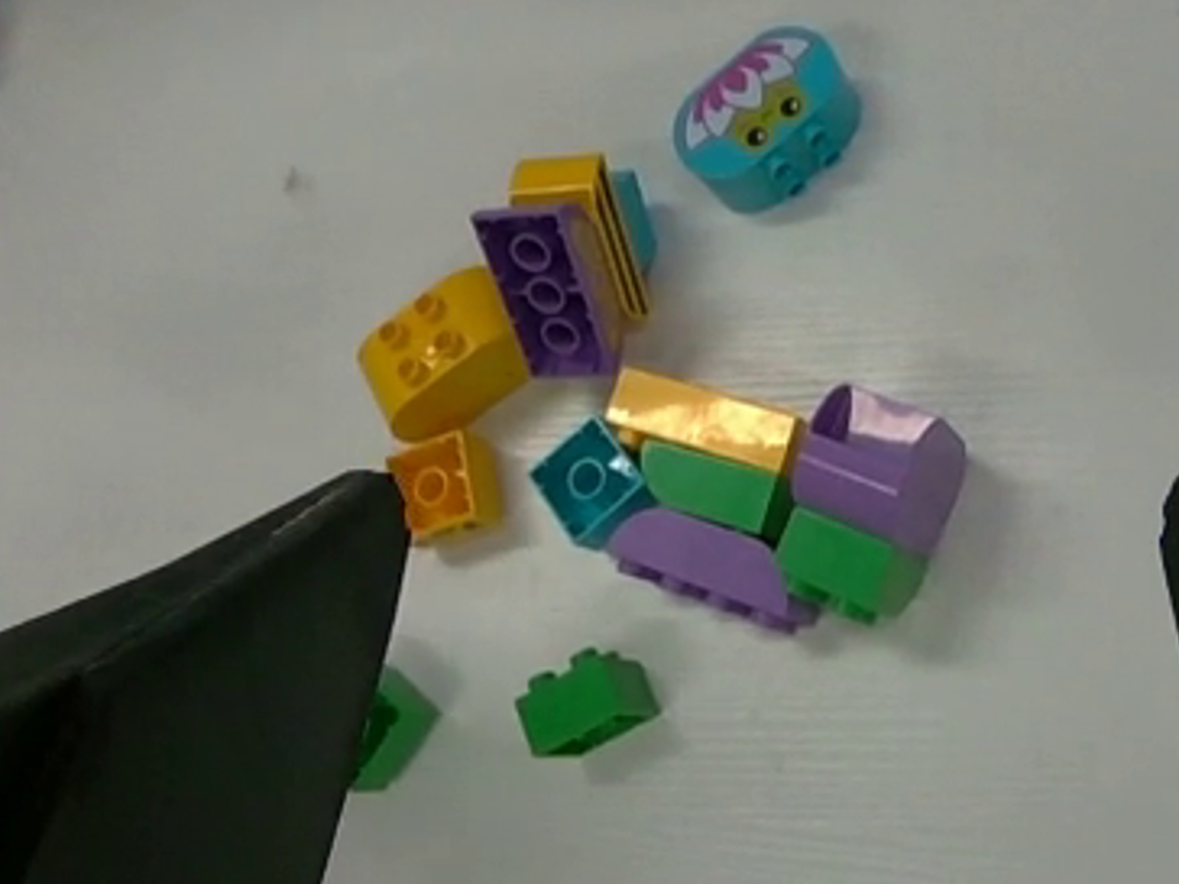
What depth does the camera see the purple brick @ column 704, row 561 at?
386 millimetres.
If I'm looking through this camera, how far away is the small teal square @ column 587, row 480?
424 millimetres.
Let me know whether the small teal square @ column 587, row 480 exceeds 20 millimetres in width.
Yes.
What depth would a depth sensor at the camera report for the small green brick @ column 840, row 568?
357 millimetres.
